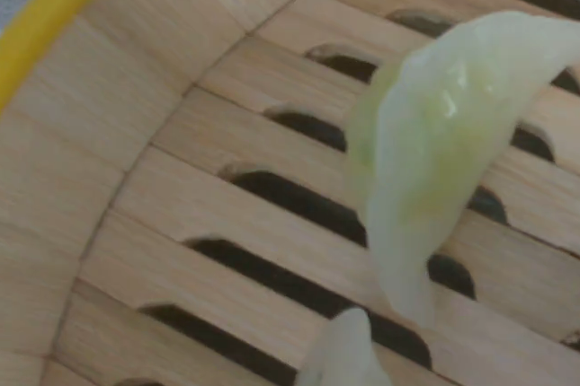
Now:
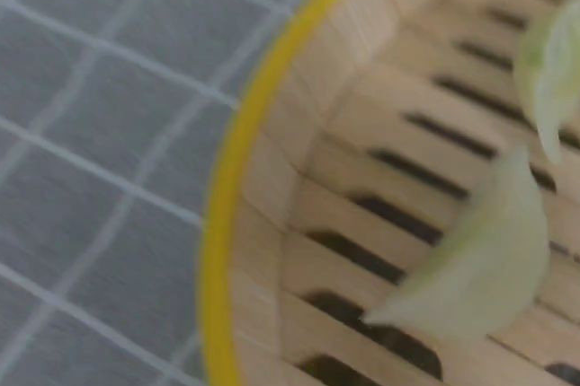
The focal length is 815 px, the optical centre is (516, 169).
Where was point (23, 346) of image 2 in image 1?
out of view
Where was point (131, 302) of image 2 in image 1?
out of view
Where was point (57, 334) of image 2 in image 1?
out of view
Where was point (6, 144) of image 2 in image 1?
out of view
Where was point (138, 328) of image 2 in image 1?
out of view
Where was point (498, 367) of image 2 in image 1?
out of view
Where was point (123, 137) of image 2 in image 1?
out of view
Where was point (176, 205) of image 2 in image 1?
out of view
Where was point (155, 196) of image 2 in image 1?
out of view
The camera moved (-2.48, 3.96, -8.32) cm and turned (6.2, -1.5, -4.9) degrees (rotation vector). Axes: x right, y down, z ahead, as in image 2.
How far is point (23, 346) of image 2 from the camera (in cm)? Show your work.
Same point in image 1: out of view, so can't triangulate
Depth ≈ 24.1 cm
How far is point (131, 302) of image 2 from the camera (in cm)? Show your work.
Same point in image 1: out of view, so can't triangulate
Depth ≈ 24.3 cm
